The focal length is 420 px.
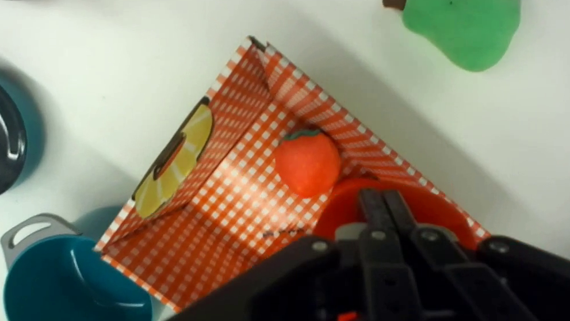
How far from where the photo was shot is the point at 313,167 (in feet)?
1.045

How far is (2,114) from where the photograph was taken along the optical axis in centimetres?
34.6

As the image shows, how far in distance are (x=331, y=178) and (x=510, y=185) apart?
0.573ft

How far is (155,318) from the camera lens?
1.196 feet

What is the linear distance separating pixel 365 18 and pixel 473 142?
5.68 inches

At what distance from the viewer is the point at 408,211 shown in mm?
144

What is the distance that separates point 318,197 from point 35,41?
0.894ft

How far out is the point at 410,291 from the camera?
0.094 meters

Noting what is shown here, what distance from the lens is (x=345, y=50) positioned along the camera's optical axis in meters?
0.356

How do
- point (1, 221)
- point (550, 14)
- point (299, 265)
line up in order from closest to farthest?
point (299, 265)
point (550, 14)
point (1, 221)

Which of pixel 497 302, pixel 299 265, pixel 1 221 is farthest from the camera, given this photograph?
pixel 1 221

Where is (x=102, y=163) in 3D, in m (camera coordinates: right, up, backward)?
(-0.162, -0.003, -0.381)

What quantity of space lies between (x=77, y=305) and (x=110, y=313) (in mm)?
29

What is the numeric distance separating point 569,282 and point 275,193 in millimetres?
281

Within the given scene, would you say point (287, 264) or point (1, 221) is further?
point (1, 221)

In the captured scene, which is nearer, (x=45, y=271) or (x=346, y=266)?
(x=346, y=266)

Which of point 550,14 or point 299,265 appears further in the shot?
point 550,14

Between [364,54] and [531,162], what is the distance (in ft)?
0.587

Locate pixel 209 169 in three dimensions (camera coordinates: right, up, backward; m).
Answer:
(-0.063, -0.008, -0.351)

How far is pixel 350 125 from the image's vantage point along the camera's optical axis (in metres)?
0.263

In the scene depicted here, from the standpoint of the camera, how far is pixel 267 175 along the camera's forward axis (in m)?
0.369

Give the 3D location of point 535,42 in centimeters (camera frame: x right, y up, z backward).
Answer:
(21.1, 9.9, -35.0)

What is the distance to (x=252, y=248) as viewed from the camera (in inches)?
15.24
